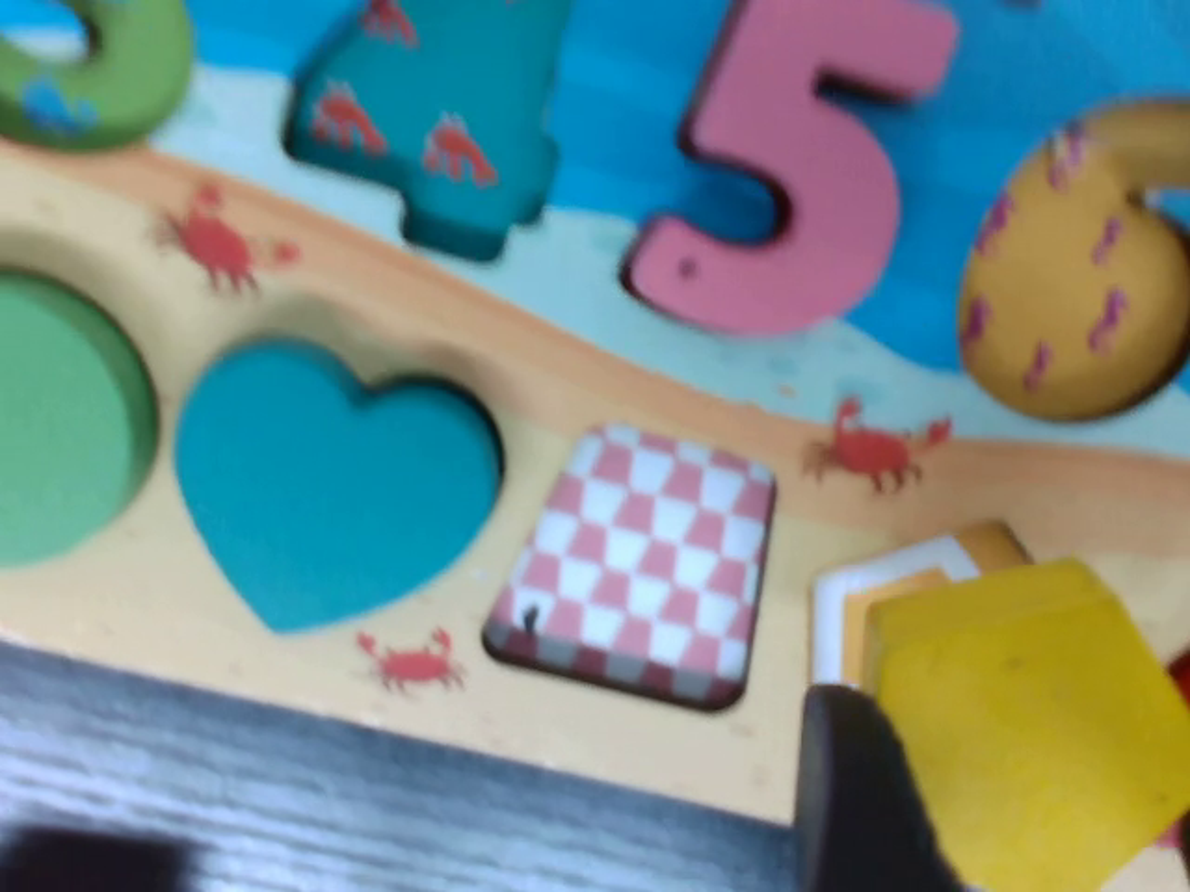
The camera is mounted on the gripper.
### How far does the pink-and-white checkered hollow at column 629, row 593 sit from the teal heart at column 337, row 493?
3.2 cm

### Width of the teal heart at column 337, row 493 please.
2.7 cm

### How far should the jaws open to grab the pink-and-white checkered hollow at column 629, row 593?
2.4 cm

